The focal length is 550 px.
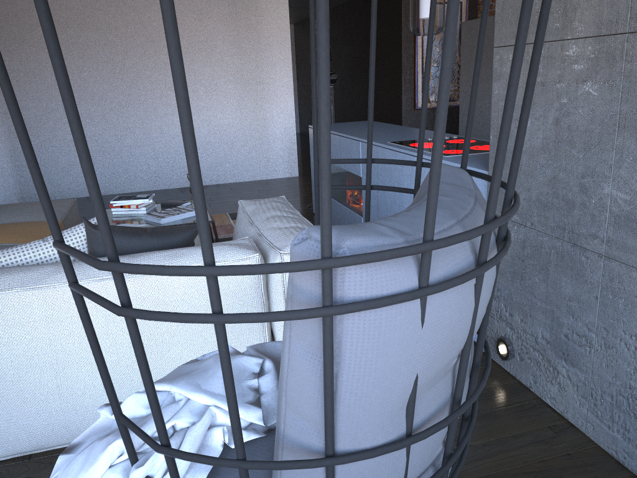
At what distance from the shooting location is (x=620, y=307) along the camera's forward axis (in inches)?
68.0

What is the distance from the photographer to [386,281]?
61 cm

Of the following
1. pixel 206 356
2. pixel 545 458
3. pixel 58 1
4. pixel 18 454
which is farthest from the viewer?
pixel 58 1

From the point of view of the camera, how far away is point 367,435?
68 centimetres

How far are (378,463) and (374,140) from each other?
313 centimetres

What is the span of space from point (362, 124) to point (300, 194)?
154 cm

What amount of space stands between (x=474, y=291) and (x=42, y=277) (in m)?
1.66

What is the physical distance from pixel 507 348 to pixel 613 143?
0.99 meters

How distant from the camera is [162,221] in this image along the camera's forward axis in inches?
140

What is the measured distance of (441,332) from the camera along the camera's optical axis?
68 centimetres

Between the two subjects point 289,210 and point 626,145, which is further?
point 289,210

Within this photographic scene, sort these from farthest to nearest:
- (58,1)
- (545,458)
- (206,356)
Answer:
(58,1), (545,458), (206,356)

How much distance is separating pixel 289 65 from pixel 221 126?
115cm

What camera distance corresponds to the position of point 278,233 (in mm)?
2271

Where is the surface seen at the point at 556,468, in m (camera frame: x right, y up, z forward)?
(0.78, -0.74, 1.81)

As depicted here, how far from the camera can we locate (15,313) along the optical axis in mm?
1842

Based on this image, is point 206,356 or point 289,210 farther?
point 289,210

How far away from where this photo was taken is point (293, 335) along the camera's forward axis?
0.66 metres

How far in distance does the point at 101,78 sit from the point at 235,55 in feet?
5.21

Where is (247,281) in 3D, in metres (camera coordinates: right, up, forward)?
(-0.26, -0.14, 2.04)

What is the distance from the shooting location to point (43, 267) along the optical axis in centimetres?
196

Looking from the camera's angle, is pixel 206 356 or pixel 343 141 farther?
pixel 343 141

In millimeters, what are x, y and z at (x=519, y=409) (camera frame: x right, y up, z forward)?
(774, -643, 2129)
